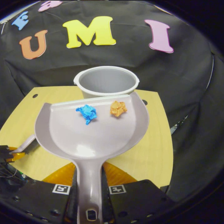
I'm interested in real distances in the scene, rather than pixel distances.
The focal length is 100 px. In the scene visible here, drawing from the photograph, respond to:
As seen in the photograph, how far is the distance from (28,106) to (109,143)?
0.744 metres

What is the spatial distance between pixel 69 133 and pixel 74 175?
0.092m

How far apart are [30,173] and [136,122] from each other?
20.05 inches

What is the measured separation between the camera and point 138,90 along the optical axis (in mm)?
713

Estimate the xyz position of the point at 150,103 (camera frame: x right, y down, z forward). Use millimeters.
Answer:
(255, -60, 611)

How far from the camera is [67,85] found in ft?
2.502

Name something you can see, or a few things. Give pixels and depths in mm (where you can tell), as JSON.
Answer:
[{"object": "blue paper ball", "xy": [86, 112], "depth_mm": 177}, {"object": "garbage bin", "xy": [106, 80]}, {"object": "dustpan", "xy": [90, 137], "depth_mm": 158}, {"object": "orange paper ball", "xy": [118, 108], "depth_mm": 186}, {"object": "desk", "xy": [152, 146], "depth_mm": 408}]

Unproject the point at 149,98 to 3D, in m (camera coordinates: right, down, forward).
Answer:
(0.264, -0.104, 0.651)

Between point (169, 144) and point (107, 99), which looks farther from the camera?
point (169, 144)

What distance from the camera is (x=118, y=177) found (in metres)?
0.086

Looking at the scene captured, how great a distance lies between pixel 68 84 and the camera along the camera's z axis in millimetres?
762

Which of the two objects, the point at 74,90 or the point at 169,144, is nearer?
the point at 169,144

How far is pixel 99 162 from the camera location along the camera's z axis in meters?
0.110

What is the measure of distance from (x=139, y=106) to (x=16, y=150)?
0.539 m

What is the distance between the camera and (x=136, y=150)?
0.394 metres

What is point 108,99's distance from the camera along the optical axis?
20.6 cm

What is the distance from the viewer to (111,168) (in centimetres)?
10.6

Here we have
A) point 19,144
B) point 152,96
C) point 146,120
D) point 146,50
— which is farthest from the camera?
point 152,96
